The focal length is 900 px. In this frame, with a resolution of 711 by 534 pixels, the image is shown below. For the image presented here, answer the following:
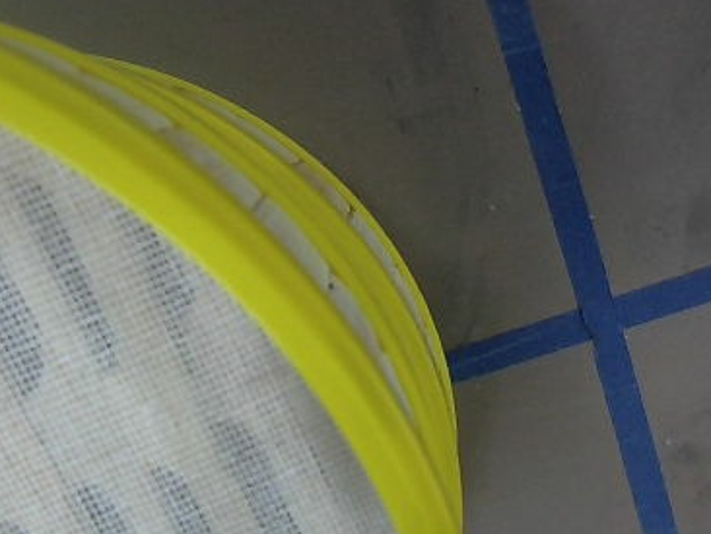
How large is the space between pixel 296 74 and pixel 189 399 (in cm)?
11.0

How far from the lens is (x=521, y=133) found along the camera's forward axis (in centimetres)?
24.3

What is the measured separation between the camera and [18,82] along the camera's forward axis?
0.362 feet

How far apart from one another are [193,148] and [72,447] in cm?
7.3

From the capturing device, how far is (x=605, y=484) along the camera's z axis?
10.14 inches

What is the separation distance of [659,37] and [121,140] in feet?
0.57

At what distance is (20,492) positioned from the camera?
0.17 meters

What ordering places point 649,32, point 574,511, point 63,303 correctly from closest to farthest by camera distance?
point 63,303
point 649,32
point 574,511

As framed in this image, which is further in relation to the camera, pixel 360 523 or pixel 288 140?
pixel 288 140

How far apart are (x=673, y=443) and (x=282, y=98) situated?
14.8cm

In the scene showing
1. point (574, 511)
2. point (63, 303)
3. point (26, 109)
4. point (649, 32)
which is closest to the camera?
point (26, 109)

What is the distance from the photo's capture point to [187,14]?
241mm

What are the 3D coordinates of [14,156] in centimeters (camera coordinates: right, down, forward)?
(-5.6, -1.8, 15.3)

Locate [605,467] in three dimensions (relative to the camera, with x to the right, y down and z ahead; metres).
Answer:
(0.073, 0.058, 0.257)

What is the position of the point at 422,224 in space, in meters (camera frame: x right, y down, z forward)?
(0.018, -0.012, 0.248)

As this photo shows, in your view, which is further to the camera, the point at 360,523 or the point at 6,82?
the point at 360,523

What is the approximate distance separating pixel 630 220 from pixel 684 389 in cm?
5.2

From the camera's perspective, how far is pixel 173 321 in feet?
0.52

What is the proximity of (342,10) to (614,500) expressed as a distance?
6.23 inches

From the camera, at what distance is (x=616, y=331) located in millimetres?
250

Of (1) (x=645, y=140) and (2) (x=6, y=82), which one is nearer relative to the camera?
(2) (x=6, y=82)

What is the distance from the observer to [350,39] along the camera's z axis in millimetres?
241

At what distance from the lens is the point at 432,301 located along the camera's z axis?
0.822 ft
